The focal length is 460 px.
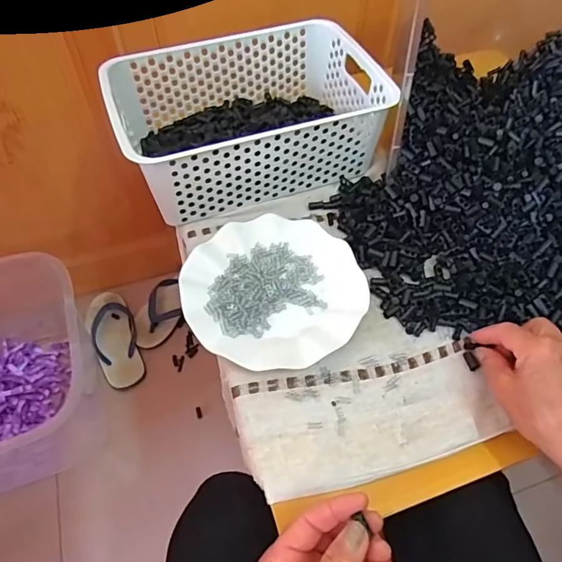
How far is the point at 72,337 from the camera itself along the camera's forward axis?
73.6 centimetres

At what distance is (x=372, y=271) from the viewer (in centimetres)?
51.2

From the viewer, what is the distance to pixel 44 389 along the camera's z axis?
0.913m

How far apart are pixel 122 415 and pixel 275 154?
658 millimetres

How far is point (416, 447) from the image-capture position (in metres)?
0.407

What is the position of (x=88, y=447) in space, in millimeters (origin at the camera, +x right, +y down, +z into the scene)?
(-364, 315, 874)

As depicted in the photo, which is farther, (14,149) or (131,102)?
(14,149)

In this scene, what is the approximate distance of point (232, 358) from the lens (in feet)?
1.413

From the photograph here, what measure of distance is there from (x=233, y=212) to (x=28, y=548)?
70.3 cm

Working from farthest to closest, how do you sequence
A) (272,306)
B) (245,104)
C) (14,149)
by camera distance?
1. (14,149)
2. (245,104)
3. (272,306)

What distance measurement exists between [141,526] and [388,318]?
2.195 feet

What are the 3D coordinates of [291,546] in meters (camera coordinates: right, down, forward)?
(0.007, 0.187, 0.326)

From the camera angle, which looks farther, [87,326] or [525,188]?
[87,326]

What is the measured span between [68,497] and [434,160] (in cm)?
81.9

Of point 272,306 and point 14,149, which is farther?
point 14,149

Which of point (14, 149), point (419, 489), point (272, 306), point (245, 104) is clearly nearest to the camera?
point (419, 489)

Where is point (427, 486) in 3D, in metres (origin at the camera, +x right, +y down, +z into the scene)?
(0.128, 0.180, 0.405)

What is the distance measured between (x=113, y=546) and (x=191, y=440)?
0.221m

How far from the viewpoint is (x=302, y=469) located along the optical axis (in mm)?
394

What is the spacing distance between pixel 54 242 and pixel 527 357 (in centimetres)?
83.9

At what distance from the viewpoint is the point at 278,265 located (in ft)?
1.657

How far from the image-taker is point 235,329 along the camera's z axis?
0.456 metres

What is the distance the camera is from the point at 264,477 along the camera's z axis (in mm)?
389
